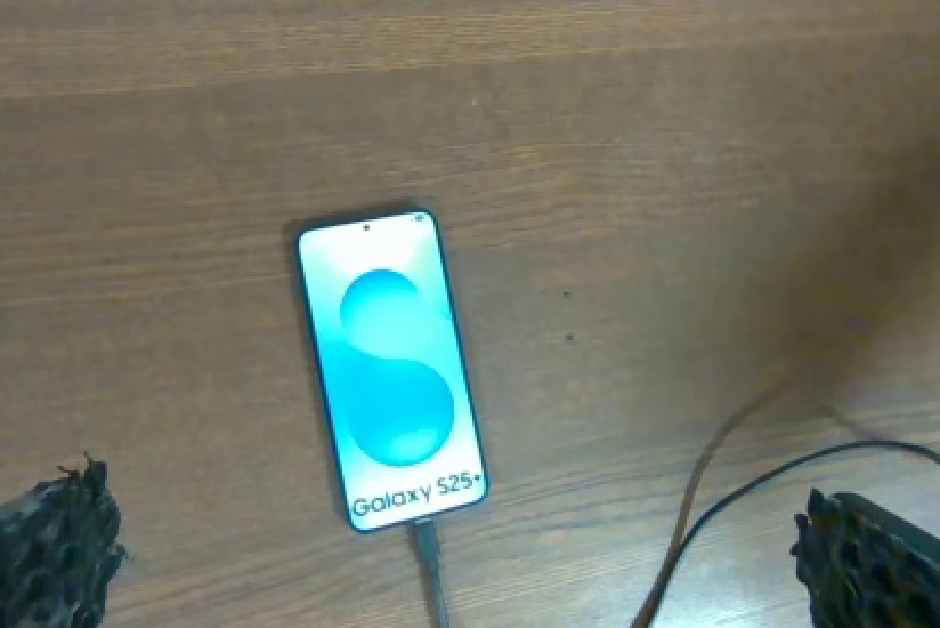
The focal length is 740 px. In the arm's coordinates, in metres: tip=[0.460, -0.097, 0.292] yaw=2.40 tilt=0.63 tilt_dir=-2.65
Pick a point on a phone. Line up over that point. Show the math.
Phone: pixel (373, 270)
Where the gripper would land: (334, 404)
Error right in the picture ~ 0.017 m
Error up in the picture ~ 0.069 m
Picture right, in the arm's axes = (cos(yaw), sin(yaw)) = (cos(2.40), sin(2.40)) = (-0.737, 0.675)
Picture up, in the arm's axes = (-sin(yaw), cos(yaw)) = (-0.675, -0.737)
Move = error right * picture right + error up * picture up = 0.017 * (-0.737, 0.675) + 0.069 * (-0.675, -0.737) = (-0.059, -0.039) m
New position = tip + move = (0.460, -0.097) + (-0.059, -0.039) = (0.401, -0.136) m
Distance to move = sqrt((-0.059)**2 + (-0.039)**2) = 0.071 m
Already lined up (within 0.02 m)? 0.071 >= 0.02, so no
